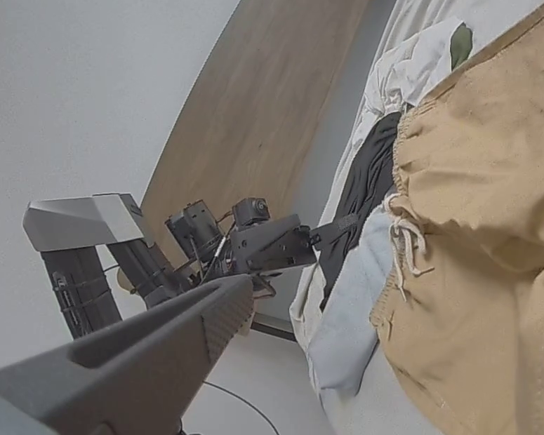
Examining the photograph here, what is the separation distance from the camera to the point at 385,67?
0.600m

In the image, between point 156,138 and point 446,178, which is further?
point 156,138

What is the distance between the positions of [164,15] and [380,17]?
2.464 feet

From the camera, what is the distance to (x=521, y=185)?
185 millimetres

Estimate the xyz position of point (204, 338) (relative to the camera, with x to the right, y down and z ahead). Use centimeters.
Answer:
(-1.6, 2.8, 9.1)

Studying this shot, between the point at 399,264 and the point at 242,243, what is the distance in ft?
0.576

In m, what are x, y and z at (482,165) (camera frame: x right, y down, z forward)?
(0.176, -0.038, 0.275)

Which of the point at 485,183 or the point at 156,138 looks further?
the point at 156,138

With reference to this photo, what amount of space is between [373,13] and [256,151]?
64.2 centimetres

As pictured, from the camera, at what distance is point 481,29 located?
372mm

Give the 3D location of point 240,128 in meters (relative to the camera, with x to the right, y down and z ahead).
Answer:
(-0.098, -0.252, 1.080)

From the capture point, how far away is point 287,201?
1.073 m

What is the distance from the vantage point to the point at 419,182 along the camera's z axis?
0.331 m

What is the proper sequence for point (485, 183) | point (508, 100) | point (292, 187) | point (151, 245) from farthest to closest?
1. point (292, 187)
2. point (151, 245)
3. point (508, 100)
4. point (485, 183)

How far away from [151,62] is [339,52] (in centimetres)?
60.6

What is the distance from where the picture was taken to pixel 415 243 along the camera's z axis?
1.309 ft

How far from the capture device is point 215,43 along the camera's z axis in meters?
1.087

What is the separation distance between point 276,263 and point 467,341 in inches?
8.42

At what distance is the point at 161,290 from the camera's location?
48.1 cm

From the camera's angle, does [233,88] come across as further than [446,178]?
Yes

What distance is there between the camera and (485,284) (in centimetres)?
27.0

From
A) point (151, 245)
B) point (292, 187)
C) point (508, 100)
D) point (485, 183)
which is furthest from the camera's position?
point (292, 187)

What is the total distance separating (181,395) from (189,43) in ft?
4.031
